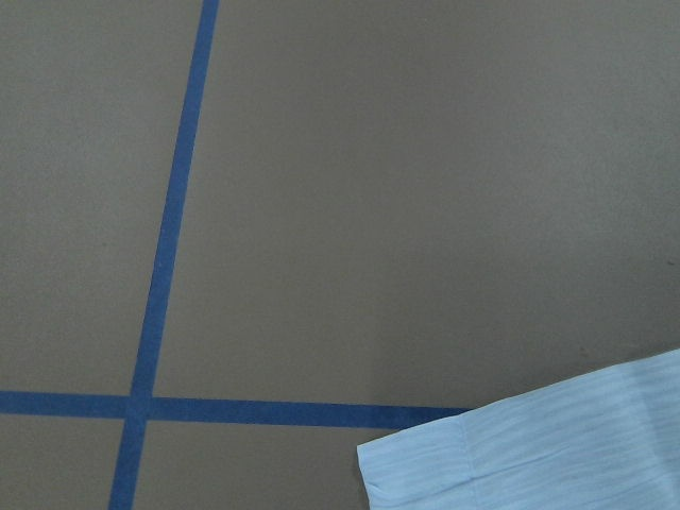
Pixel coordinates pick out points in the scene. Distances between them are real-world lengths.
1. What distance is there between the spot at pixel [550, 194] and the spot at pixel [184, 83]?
22 centimetres.
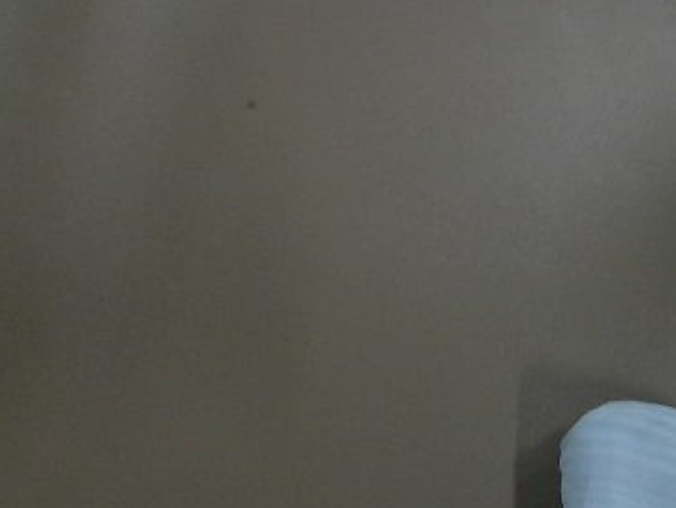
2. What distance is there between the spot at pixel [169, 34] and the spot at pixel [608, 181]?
18 centimetres.
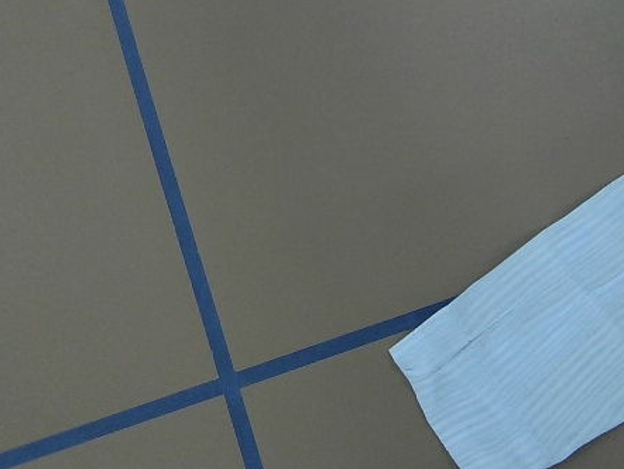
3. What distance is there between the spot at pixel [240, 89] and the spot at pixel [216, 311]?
15 centimetres.
